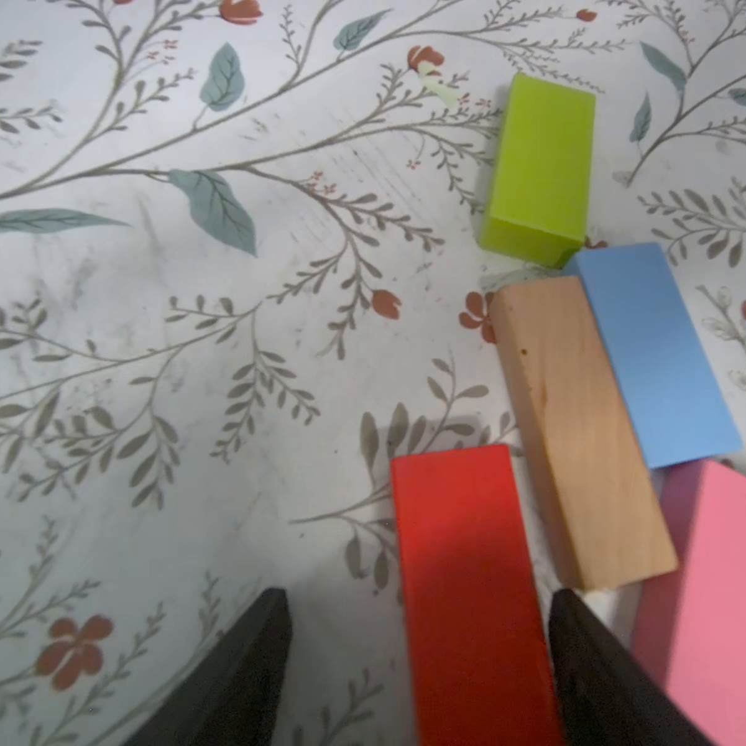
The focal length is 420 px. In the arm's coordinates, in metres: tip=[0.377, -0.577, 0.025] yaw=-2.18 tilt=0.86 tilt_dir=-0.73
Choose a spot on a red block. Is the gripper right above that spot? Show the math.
Red block: at (465, 550)
Where the gripper would land: (416, 607)
Gap right in the image: about 0.011 m
Gap up in the image: about 0.011 m
Image right, in the arm's axes = (cos(yaw), sin(yaw)) = (cos(-2.18), sin(-2.18)) = (-0.572, -0.820)
Image up, in the arm's axes = (-sin(yaw), cos(yaw)) = (0.820, -0.572)
Move = gap right * image right + gap up * image up = 0.011 * (-0.572, -0.820) + 0.011 * (0.820, -0.572) = (0.003, -0.015) m
New position = tip + move = (0.377, -0.577) + (0.003, -0.015) = (0.380, -0.592) m
Length of the move = sqrt(0.003^2 + (-0.015)^2) = 0.015 m
Lined up (within 0.02 m)? 0.015 < 0.02, so yes
